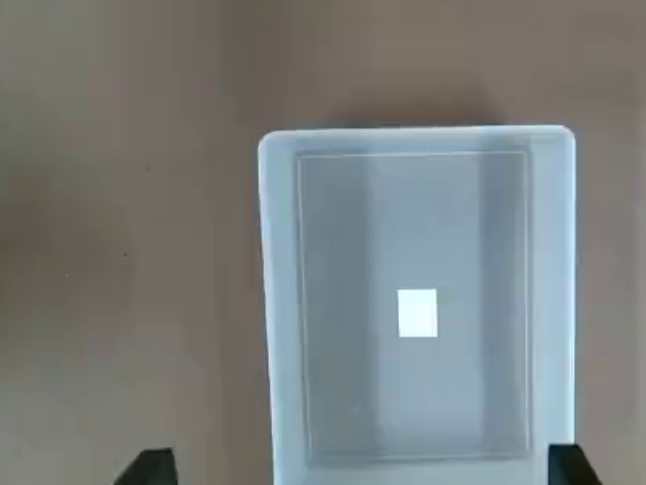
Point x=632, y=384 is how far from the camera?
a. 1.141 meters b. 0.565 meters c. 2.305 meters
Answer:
b
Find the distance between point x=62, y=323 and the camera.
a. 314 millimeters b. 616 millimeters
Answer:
b
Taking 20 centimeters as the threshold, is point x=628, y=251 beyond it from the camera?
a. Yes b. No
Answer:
a
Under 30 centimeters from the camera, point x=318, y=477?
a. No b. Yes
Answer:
a
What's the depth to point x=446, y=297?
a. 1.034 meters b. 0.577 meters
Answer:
b
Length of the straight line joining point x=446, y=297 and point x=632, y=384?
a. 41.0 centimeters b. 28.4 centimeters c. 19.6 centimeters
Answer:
c
